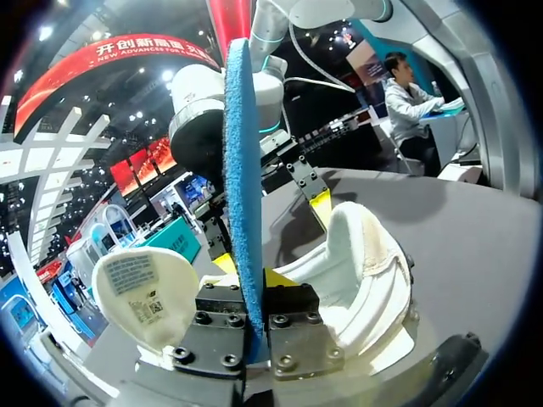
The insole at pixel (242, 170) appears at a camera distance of 56 millimeters.
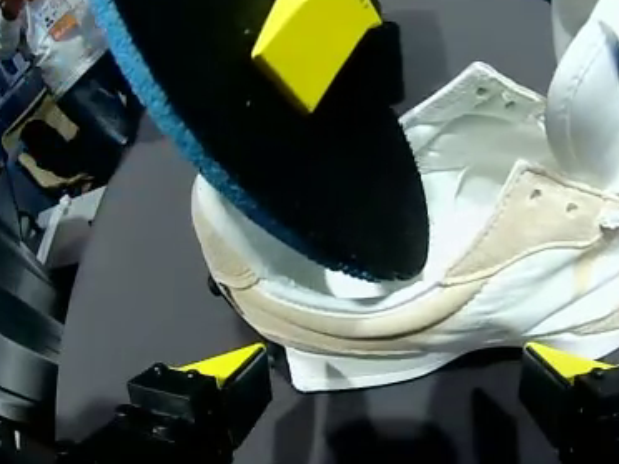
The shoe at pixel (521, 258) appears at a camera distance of 93 millimeters.
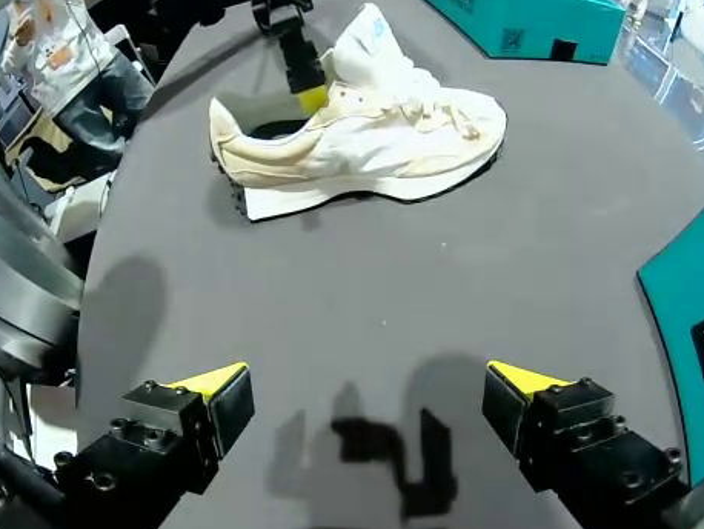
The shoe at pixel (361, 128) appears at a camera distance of 245 millimeters.
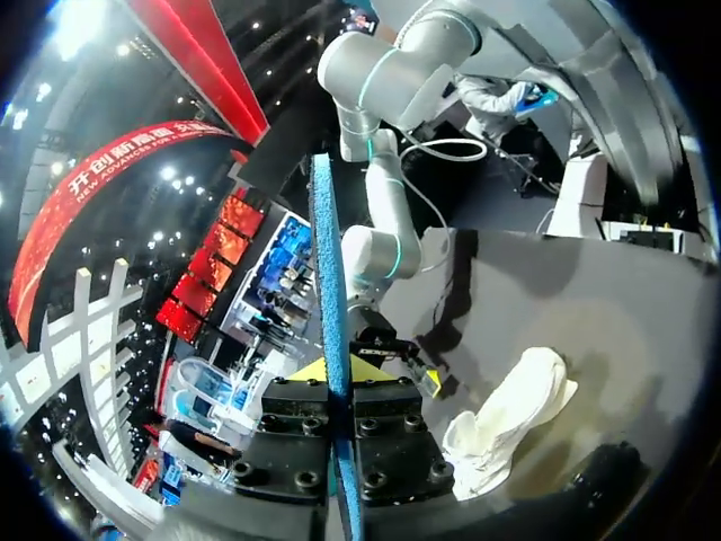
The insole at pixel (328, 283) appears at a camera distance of 88 millimeters.
